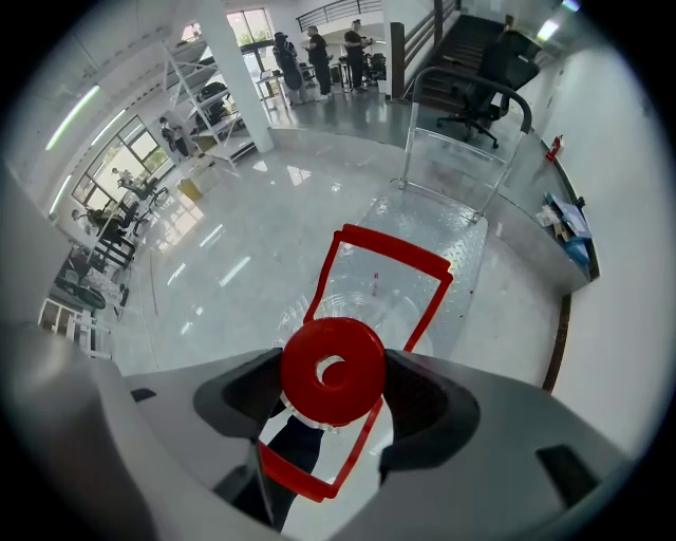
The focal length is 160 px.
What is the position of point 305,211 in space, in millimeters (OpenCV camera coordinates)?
(-226, -464, 1140)

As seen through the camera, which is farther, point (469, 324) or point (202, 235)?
point (202, 235)

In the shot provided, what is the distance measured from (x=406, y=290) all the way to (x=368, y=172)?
112.8 centimetres

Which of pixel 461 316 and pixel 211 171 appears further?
pixel 211 171

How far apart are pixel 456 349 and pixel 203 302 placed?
4.897 feet

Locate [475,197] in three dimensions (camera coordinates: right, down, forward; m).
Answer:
(0.898, -0.495, 0.776)

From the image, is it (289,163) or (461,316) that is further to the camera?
(289,163)

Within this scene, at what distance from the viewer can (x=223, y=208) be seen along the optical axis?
1.39 m

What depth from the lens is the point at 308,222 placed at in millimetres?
1089

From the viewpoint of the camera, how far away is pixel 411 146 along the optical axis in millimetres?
643

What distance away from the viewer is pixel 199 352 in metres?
0.81

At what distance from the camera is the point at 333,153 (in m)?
1.35

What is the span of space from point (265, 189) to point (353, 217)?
967 mm

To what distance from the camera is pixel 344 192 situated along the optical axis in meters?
1.17

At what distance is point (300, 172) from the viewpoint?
1398 millimetres

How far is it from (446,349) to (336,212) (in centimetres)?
101.1

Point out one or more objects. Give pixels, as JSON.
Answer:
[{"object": "water jug", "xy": [383, 285]}]

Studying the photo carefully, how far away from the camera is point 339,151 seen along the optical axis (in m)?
1.29
